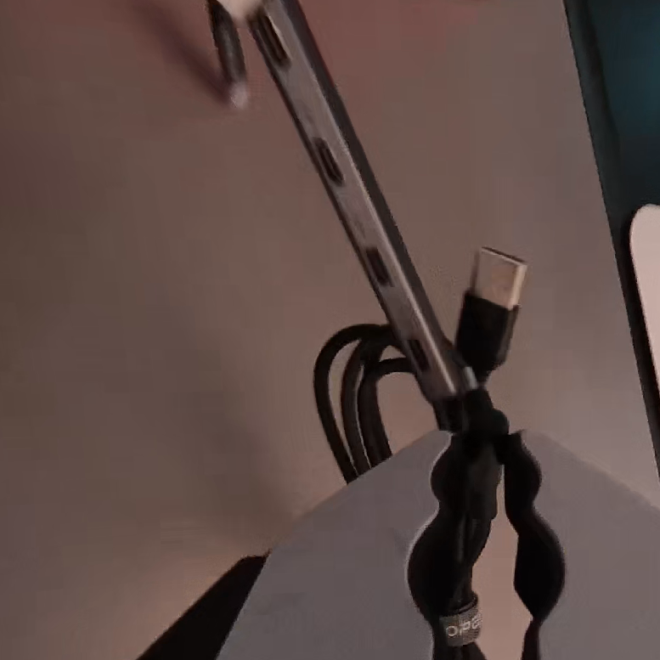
1. How far is the surface at column 164, row 492 to the surface at column 612, row 447? In mm, please. Answer in JSON.
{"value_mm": 231}
2. Going by depth from the camera, is the surface at column 164, row 492 the nearer one relative to the surface at column 194, row 18? Answer in JSON.
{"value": true}
3. What's the distance from my viewpoint to the surface at column 652, row 26? In mm, please. Answer in JSON.
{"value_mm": 471}
4. Is the surface at column 83, row 493 more in the foreground than the surface at column 612, row 447? Answer in JSON.
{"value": true}
5. Who's farther from the camera here, the surface at column 47, row 414 or the surface at column 652, row 35? Answer in JSON.
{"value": "surface at column 652, row 35"}
6. Distance from the surface at column 652, row 26 to the surface at column 83, row 493? In mm, please. Answer in JSON.
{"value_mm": 453}
